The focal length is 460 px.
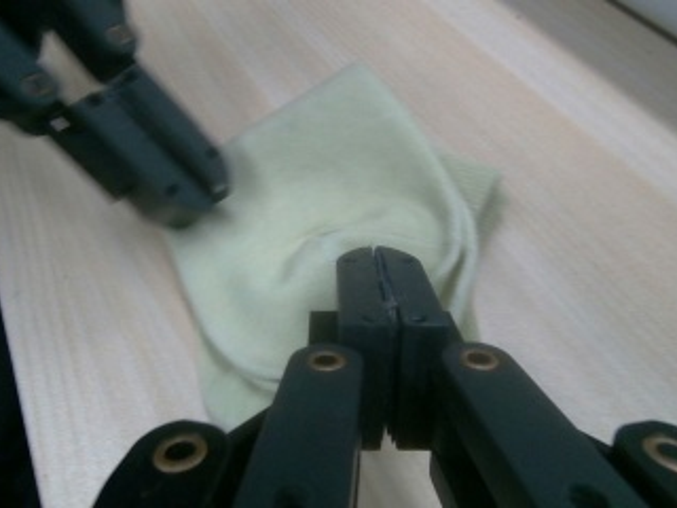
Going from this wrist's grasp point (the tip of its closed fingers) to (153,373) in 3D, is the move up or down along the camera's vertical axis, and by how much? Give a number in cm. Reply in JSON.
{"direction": "down", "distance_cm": 2.7}

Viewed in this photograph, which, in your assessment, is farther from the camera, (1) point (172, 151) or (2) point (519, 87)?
(2) point (519, 87)

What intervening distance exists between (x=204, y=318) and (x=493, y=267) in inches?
3.32

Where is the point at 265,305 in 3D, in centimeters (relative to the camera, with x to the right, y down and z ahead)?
(-1.8, 1.3, 11.3)

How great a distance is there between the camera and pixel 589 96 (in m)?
0.16

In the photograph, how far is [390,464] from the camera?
0.11 metres

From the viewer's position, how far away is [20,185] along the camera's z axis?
16.6cm

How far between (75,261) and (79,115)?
0.196 ft

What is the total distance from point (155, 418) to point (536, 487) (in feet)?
0.34

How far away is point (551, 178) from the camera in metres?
0.15

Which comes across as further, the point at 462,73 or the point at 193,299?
the point at 462,73

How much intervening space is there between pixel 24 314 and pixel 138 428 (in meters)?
0.06

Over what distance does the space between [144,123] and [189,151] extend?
0.045 feet

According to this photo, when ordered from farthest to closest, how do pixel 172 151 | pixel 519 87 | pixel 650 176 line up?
pixel 519 87 > pixel 650 176 > pixel 172 151

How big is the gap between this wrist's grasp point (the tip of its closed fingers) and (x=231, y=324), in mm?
37

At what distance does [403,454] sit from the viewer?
0.367 feet

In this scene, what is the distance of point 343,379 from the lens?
0.06m

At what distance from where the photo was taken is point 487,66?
172 millimetres

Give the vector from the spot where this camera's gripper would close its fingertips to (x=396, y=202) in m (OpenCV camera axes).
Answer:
(0.008, -0.020, 0.008)

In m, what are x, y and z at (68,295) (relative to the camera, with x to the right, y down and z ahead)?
(-0.085, 0.013, 0.142)

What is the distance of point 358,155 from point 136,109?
0.200 feet

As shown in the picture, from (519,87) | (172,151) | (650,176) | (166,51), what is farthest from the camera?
(166,51)

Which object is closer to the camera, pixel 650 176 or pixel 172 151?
pixel 172 151

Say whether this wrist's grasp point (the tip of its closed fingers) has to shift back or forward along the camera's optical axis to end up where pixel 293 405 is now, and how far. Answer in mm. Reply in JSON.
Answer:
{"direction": "back", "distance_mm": 56}

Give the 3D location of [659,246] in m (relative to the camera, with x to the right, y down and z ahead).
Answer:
(0.091, -0.002, 0.131)

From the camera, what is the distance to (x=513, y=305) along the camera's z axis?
0.13 m

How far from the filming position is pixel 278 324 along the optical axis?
0.356ft
